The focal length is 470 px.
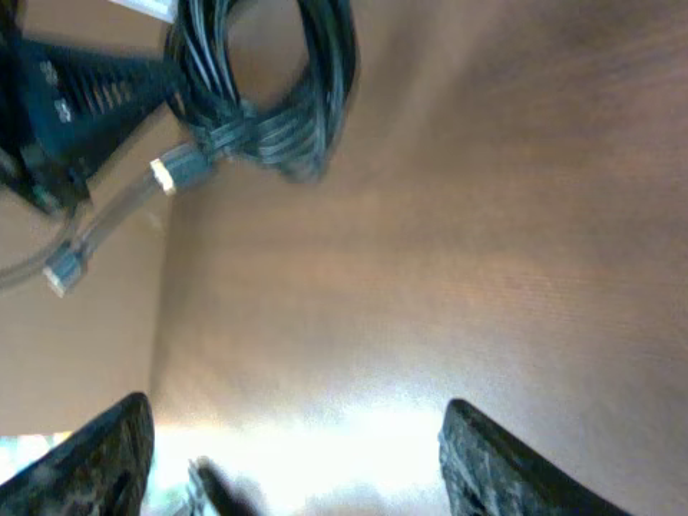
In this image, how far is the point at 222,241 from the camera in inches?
24.46

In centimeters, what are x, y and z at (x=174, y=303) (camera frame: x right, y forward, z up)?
(-30.3, 80.5, -8.1)

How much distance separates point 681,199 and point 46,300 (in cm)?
85.1

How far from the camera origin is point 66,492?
5.8 centimetres

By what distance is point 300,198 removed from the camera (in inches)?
17.50

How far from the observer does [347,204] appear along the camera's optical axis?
14.81 inches

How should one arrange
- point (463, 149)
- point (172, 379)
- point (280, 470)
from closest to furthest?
1. point (463, 149)
2. point (280, 470)
3. point (172, 379)

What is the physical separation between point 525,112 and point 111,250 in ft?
2.538

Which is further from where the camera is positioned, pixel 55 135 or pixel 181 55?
pixel 181 55

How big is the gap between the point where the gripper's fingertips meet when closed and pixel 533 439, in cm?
16.9

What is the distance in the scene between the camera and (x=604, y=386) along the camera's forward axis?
20.2cm

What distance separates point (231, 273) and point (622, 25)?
1.522 ft

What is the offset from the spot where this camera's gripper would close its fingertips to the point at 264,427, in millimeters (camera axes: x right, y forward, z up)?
(-70, 359, -133)

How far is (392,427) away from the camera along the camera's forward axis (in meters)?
0.303

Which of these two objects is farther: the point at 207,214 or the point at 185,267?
the point at 185,267

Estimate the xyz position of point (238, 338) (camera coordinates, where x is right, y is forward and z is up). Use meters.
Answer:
(-0.123, 0.534, -0.094)

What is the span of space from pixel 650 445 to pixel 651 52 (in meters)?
0.156

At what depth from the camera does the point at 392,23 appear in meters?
0.354

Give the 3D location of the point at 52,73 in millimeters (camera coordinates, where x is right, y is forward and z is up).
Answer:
(-139, 207, 88)

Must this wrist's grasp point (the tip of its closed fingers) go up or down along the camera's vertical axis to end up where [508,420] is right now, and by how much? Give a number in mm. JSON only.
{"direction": "down", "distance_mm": 45}

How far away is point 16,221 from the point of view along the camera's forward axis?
2.369 feet

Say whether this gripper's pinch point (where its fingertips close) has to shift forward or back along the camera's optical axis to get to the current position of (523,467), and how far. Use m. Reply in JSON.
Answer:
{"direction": "back", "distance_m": 0.026}

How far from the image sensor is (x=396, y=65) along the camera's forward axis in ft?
1.125

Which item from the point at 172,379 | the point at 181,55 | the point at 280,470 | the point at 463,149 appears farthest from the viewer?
the point at 172,379

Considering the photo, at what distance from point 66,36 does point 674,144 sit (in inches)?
37.43

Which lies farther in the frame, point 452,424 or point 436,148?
point 436,148
